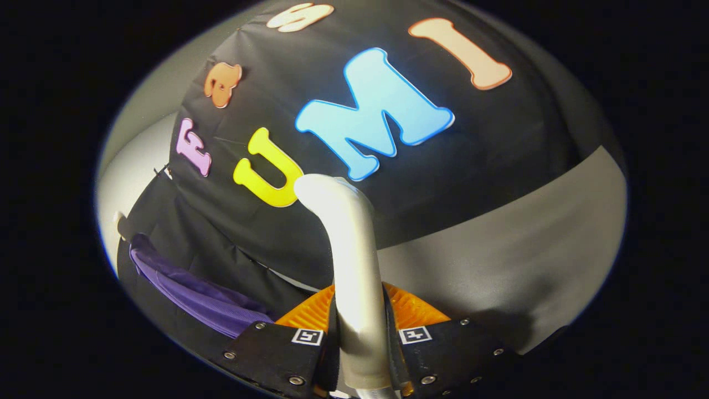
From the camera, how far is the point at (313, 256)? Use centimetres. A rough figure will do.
~80 centimetres
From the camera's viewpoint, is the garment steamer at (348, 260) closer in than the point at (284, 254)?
Yes
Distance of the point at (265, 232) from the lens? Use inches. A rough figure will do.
~31 inches
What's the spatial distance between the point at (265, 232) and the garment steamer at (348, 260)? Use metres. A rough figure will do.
~0.82 metres
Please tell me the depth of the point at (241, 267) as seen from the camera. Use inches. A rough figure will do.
~34 inches
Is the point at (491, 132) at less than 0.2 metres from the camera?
No
